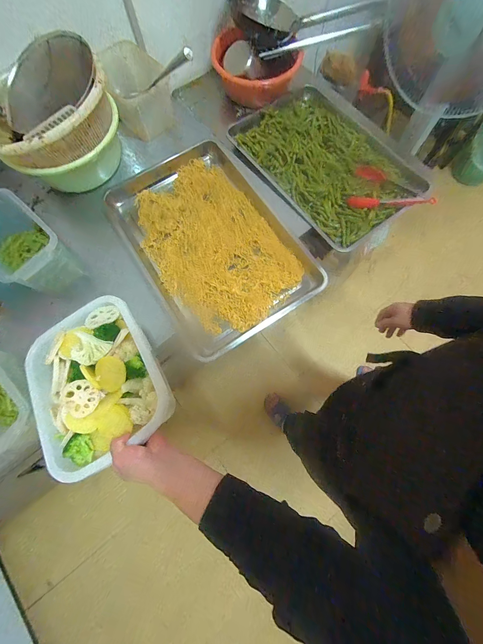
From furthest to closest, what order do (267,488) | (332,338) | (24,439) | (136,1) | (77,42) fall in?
(332,338)
(267,488)
(136,1)
(77,42)
(24,439)

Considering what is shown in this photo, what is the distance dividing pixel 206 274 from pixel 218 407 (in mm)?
907

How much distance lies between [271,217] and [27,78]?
0.679m

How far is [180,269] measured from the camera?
68.7 cm

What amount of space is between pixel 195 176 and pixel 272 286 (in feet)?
1.374

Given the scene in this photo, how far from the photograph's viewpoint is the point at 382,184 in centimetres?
74.3

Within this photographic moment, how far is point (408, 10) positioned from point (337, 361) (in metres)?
1.344

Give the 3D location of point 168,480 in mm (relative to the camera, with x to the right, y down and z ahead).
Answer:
(-117, 255, 407)

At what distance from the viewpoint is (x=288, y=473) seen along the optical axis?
122.0 centimetres

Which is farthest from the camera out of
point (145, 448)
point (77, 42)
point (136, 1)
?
point (136, 1)

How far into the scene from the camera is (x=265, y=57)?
831 mm

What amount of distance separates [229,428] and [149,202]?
1.105 m

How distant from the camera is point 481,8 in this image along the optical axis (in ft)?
1.977

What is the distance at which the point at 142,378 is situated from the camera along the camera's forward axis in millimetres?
491

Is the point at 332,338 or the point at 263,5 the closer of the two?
the point at 263,5

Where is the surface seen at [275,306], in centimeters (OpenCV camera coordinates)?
(8.7, -4.0, 64.9)

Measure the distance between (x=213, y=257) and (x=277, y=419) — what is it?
3.034 ft

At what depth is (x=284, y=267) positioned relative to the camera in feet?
2.203

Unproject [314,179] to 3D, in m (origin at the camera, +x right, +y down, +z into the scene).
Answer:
(0.227, -0.443, 0.787)

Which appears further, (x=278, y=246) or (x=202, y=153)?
(x=202, y=153)

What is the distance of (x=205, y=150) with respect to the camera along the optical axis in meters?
0.764

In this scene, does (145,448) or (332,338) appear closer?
(145,448)

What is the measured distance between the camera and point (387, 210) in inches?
28.13
